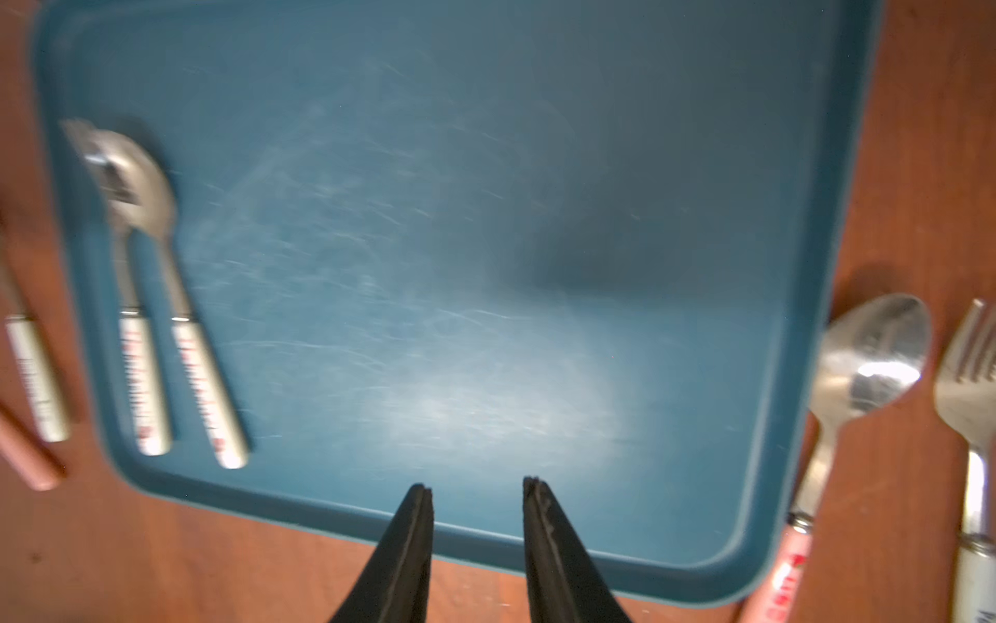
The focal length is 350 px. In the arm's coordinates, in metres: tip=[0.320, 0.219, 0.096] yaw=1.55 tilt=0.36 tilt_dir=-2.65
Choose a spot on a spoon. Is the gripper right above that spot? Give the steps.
Spoon: pixel (136, 178)
Spot straight below the gripper: (513, 392)
Offset right in the picture: about -0.201 m
Offset up in the picture: about 0.098 m
Picture right, in the arm's axes = (cos(yaw), sin(yaw)) = (cos(1.55), sin(1.55)) = (0.021, 1.000)
Picture up, in the arm's axes = (-sin(yaw), cos(yaw)) = (-1.000, 0.021)
Move = offset right * picture right + offset up * picture up = -0.201 * (0.021, 1.000) + 0.098 * (-1.000, 0.021) = (-0.102, -0.199) m
Goal = tip + move = (0.320, 0.219) + (-0.102, -0.199) = (0.218, 0.020) m
Length of the move = sqrt((-0.102)^2 + (-0.199)^2) = 0.224 m
Lined up (within 0.02 m)? 0.224 >= 0.02, so no
